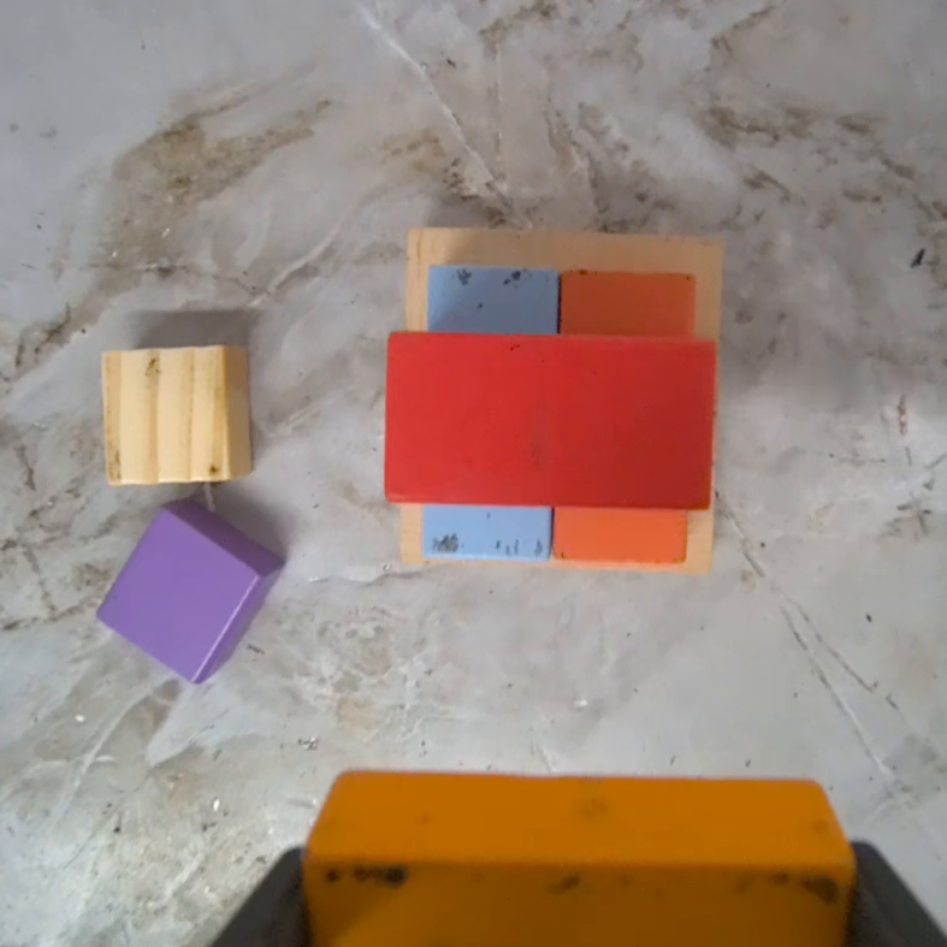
Question: If the purple cube at x=191, y=586 and the orange-red block at x=520, y=420 were packed into a tray keeping their left-to-right order from the photo, which end would the orange-red block at x=520, y=420 go in, right or left?
Answer: right

Question: Scanning the photo from top to bottom, do you reach the orange-red block at x=520, y=420 after the orange block at x=552, y=931?
Answer: no

Question: With a horizontal ruler's zero at the left edge of the photo, which has the larger reading, the light blue block at x=465, y=531 or the purple cube at x=191, y=586?
Answer: the light blue block

Question: If the image is revealed gradually from the bottom up, which of the orange block at x=552, y=931 or the orange-red block at x=520, y=420 appears last?
Answer: the orange-red block

